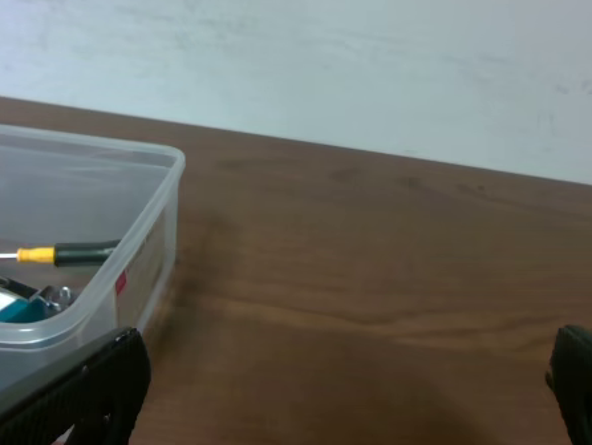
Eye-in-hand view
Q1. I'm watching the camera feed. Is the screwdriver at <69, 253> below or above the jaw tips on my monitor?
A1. above

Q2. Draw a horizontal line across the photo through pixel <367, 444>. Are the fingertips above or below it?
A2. above

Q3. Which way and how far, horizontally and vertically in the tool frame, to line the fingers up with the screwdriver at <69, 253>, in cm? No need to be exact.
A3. 20 centimeters to the left, 9 centimeters down

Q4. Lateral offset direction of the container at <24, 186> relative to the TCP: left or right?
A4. left

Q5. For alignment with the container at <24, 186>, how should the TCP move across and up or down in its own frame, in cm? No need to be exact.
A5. 25 centimeters to the left, 5 centimeters down

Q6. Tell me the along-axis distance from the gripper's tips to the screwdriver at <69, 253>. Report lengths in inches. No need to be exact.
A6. 8 inches

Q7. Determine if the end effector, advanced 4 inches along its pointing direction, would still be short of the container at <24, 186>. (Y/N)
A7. Y

